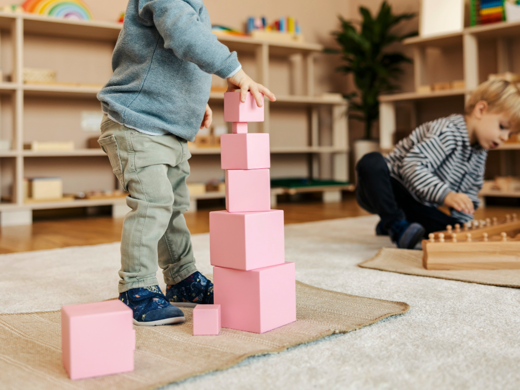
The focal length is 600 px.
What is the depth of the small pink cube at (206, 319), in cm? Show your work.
Edges: (206, 304), (206, 335)
Real size ≈ 5.3 cm
Size in pixels = 335 − 304 = 31 px
Depth = focal length × real size / size in pixels = 600 × 5.3 / 31 = 102.6 cm
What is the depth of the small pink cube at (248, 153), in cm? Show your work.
Edges: (220, 151), (270, 151)
Real size ≈ 9.4 cm
Size in pixels = 270 − 220 = 50 px
Depth = focal length × real size / size in pixels = 600 × 9.4 / 50 = 112.8 cm
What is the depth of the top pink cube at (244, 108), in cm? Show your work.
Edges: (223, 108), (264, 109)
Real size ≈ 7.7 cm
Size in pixels = √((264 − 223)² + (109 − 108)²) = 41 px
Depth = focal length × real size / size in pixels = 600 × 7.7 / 41 = 112.7 cm
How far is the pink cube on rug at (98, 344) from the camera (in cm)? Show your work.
Edges: (97, 302), (97, 376)
Real size ≈ 10.5 cm
Size in pixels = 376 − 302 = 74 px
Depth = focal length × real size / size in pixels = 600 × 10.5 / 74 = 85.1 cm
